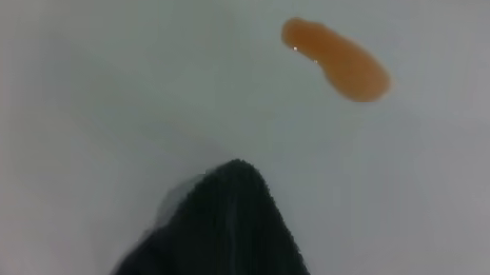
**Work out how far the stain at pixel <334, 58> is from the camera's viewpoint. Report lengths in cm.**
Estimated at 31.4 cm.

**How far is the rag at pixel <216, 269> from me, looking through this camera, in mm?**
Somewhere near 224 mm.

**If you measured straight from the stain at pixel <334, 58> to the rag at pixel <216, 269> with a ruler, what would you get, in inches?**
Roughly 5.3 in.

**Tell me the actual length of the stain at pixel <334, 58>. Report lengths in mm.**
Somewhere around 57 mm.

